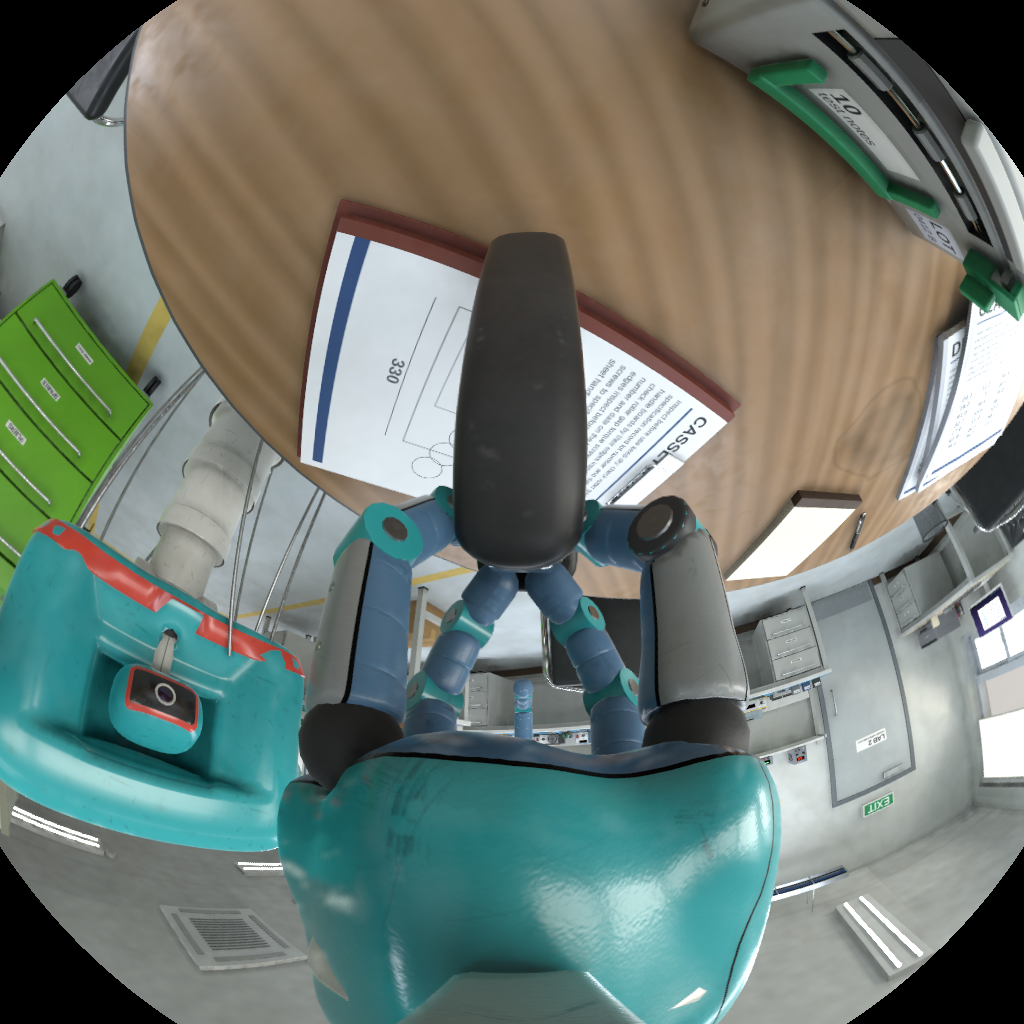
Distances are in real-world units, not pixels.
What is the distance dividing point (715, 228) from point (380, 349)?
0.22m

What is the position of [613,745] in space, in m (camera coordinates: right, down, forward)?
(0.027, 0.061, 0.081)

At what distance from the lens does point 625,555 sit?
7.8 cm

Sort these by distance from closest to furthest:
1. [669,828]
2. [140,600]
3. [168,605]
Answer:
[669,828], [140,600], [168,605]

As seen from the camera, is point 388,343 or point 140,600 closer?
point 388,343

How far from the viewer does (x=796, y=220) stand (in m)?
0.13

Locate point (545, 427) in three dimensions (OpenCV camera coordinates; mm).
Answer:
(8, -21, 88)

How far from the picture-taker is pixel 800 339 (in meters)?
0.20

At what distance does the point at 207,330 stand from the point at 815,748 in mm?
4247

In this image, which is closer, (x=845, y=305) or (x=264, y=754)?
(x=845, y=305)

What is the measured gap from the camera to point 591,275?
7.18 inches

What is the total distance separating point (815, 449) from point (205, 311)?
54.9 cm

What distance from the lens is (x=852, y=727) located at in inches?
76.50

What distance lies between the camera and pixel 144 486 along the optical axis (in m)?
1.39

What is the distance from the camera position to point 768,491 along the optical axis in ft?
1.11

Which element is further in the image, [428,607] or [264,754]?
[428,607]

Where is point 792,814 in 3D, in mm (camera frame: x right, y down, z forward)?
(2535, 2734, 1813)

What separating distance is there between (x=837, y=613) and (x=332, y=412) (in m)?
4.29

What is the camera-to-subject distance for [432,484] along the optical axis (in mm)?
313

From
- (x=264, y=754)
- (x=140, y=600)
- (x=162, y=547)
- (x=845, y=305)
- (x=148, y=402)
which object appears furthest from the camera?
(x=148, y=402)

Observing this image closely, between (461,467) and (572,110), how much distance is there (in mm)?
193

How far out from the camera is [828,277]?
150 mm

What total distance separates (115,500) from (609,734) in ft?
10.17
